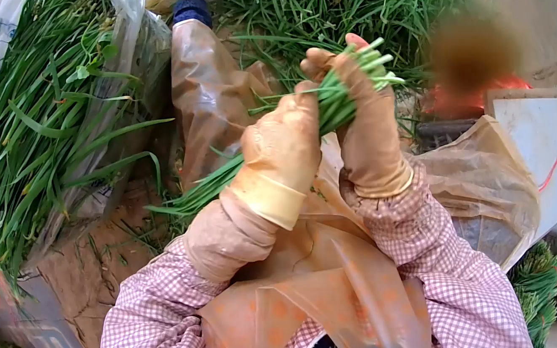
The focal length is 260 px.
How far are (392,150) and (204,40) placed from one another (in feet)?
1.42

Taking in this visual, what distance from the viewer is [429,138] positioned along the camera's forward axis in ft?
2.01

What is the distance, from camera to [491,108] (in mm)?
347

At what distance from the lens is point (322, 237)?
26.0 cm

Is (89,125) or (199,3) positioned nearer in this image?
(89,125)

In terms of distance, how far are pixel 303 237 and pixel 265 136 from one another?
0.12 metres

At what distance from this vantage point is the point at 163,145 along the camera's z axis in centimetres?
63.3

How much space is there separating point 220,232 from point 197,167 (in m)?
0.18

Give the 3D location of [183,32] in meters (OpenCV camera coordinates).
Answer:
(-0.199, -0.299, 0.457)

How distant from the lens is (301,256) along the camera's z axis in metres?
0.29

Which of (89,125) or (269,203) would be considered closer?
(269,203)

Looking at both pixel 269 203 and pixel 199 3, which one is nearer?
pixel 269 203

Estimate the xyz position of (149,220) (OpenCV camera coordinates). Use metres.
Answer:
(-0.353, 0.129, 0.635)

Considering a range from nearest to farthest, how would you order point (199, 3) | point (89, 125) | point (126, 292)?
point (126, 292)
point (89, 125)
point (199, 3)

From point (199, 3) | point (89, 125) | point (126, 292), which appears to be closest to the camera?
point (126, 292)

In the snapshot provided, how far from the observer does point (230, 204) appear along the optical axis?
0.817 ft

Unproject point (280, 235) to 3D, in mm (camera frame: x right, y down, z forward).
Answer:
(2, 74, 307)

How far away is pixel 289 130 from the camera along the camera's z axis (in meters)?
0.24

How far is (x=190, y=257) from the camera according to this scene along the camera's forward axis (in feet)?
0.82

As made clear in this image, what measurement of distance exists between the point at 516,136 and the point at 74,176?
78.1 cm

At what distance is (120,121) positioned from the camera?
1.185 feet

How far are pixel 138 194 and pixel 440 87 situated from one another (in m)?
0.94

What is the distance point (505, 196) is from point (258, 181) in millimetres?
370
